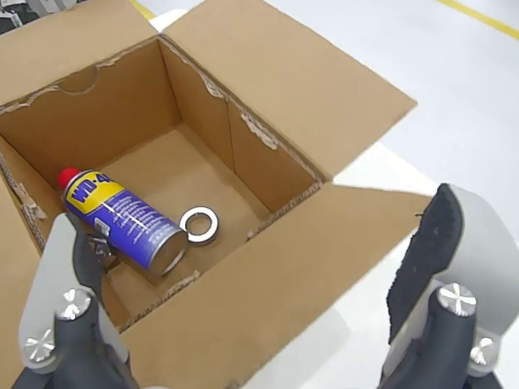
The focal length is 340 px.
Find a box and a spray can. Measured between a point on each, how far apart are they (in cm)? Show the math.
Box: pixel (236, 112), depth ≈ 36.6 cm
Spray can: pixel (129, 223), depth ≈ 38.7 cm
Gap across the image ≈ 17.4 cm
Depth gap = 38.7 - 36.6 = 2.1 cm
Distance = sqrt(gap across the image^2 + depth gap^2) = sqrt(17.4^2 + 2.1^2) = 17.5 cm
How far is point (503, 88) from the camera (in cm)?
156.0
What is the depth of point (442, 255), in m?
0.085
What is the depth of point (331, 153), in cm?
31.1
